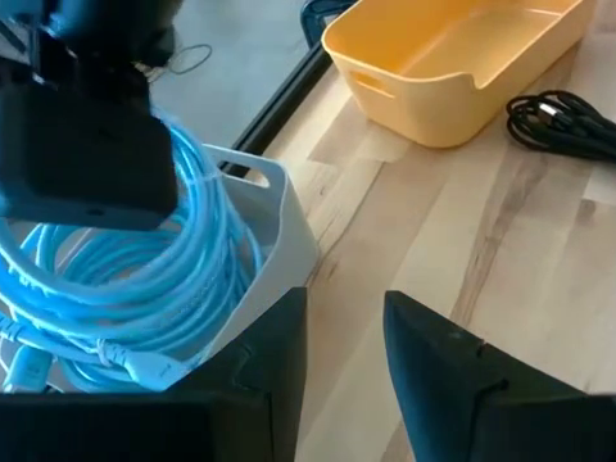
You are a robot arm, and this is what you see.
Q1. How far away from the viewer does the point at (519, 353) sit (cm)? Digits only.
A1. 22.7

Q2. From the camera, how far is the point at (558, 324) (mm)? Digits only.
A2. 229

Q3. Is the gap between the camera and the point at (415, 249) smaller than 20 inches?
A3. yes

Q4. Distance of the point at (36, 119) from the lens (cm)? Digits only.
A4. 13.6

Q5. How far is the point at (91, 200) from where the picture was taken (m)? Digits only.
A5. 0.141

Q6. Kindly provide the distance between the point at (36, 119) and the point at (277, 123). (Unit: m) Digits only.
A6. 0.300

